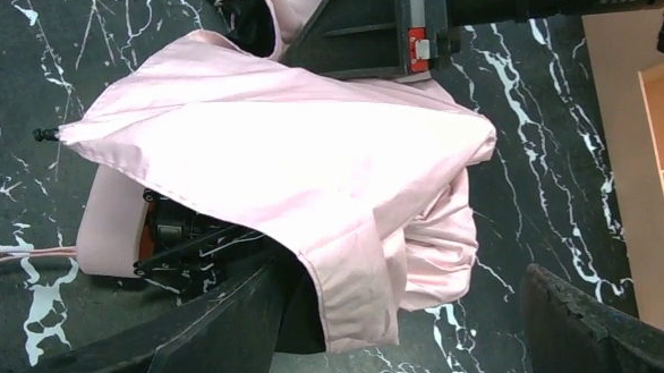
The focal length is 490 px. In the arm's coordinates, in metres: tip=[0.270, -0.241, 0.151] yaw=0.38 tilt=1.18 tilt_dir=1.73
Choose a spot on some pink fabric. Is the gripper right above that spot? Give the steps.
Pink fabric: pixel (320, 160)
Going straight down, the gripper lands at: (387, 277)
Gap right in the picture ≈ -0.025 m
Gap up in the picture ≈ 0.034 m
Picture right, in the arm's axes = (cos(yaw), sin(yaw)) = (cos(0.38), sin(0.38)) = (0.929, 0.371)
Picture up, in the arm's axes = (-sin(yaw), cos(yaw)) = (-0.371, 0.929)
Move = gap right × picture right + gap up × picture up = -0.025 × (0.929, 0.371) + 0.034 × (-0.371, 0.929) = (-0.036, 0.022) m
New position = tip + move = (0.270, -0.241) + (-0.036, 0.022) = (0.234, -0.219) m
Length of the move = √((-0.036)² + 0.022²) = 0.042 m
Lined up (within 0.02 m)? 0.042 ≥ 0.02, so no
